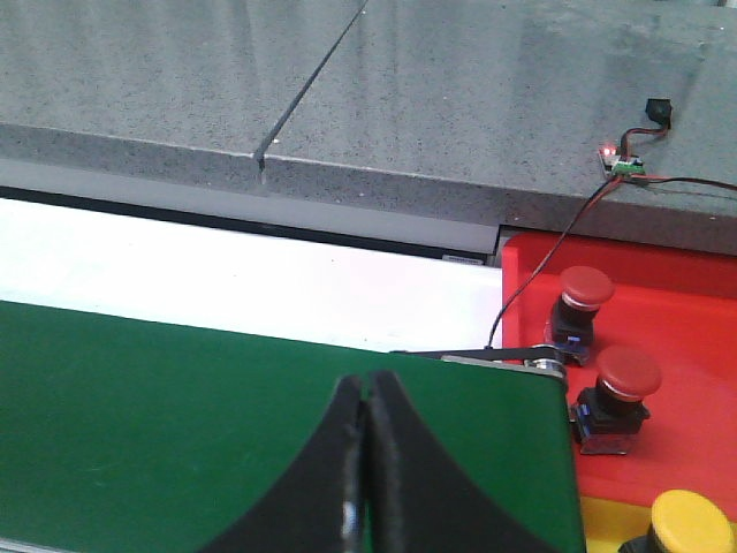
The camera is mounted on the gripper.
Operator: Is the left half of the image free of the yellow button at (689, 524)?
(1) no (2) yes
Robot: (2)
Operator: If the gripper is at the image centre, which way, left or right, must it move in the image to get away from the red button at (587, 285)?
(1) left (2) right
Robot: (1)
Operator: Within the frame, could more equal-width items be lined up side by side to the right of the red button at (587, 285) than to its left?
(1) no (2) yes
Robot: (1)
Operator: With a depth crop keeping only points farther than some threshold, which of the yellow button at (689, 524) or the red button at (587, 285) could be kept while the other is removed?
(1) the yellow button (2) the red button
Robot: (2)
Operator: Should a rope on the red tray at (671, 308) be pulled rightwards to centre it in the frame?
(1) no (2) yes
Robot: (1)
Operator: If pixels are streamed from the bottom row upward, does the yellow button at (689, 524) arrive before the red button at (587, 285)?
(1) yes (2) no
Robot: (1)
